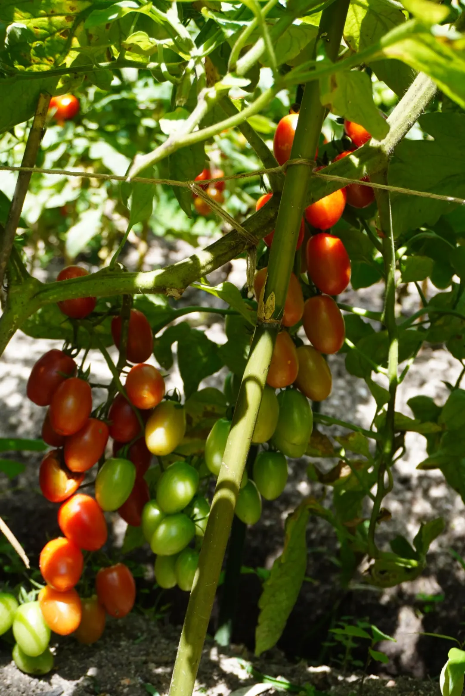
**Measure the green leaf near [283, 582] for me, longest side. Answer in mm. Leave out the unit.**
101

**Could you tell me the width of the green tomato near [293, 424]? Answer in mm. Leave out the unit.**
20

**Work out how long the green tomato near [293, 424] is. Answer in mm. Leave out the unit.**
40

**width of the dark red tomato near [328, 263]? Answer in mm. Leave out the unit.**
25

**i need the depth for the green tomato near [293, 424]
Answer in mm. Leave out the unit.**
584

